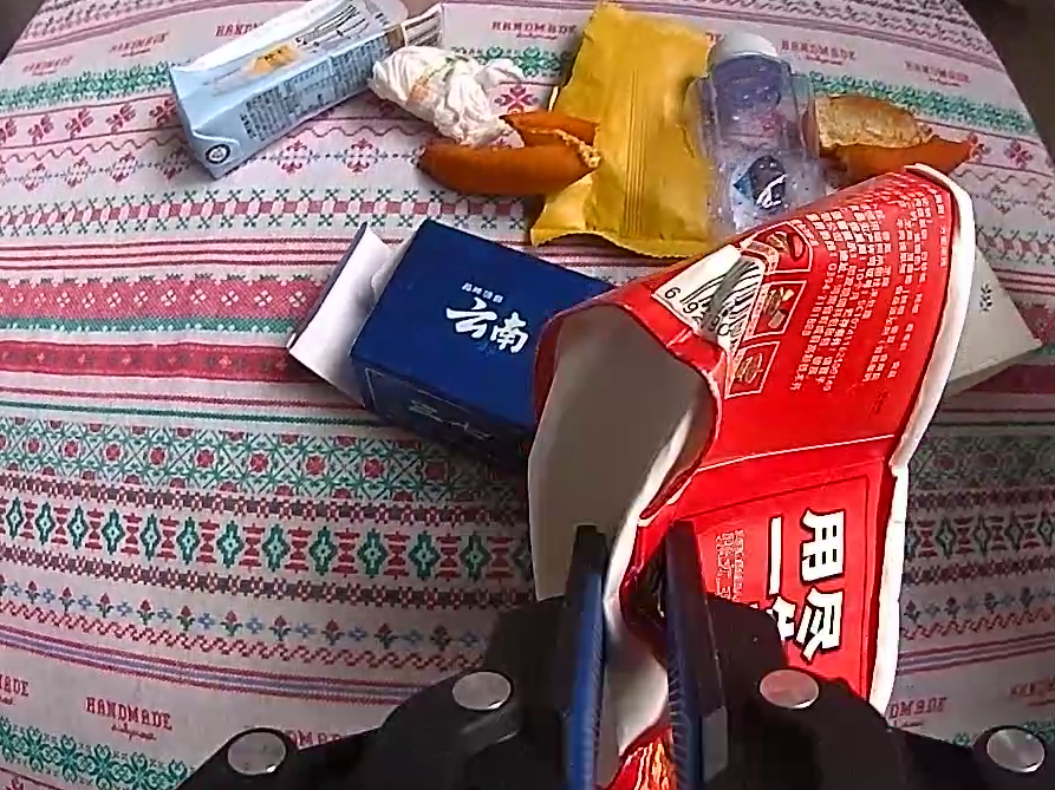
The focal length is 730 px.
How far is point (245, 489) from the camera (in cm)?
23.4
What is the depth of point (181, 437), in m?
0.235
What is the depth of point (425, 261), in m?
0.232
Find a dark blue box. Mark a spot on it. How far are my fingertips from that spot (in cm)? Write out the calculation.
Where the fingertips would meet: at (632, 562), depth ≈ 13.1 cm
Dark blue box: at (448, 340), depth ≈ 22.3 cm
Ahead = object depth - fingertip depth = 22.3 - 13.1 = 9.2 cm
Right of the fingertips ≈ -5.8 cm
Down from the fingertips ≈ -4.5 cm
Straight-line distance = sqrt(ahead^2 + right^2 + down^2) = sqrt(9.2^2 + (-5.8)^2 + (-4.5)^2) = 11.8 cm
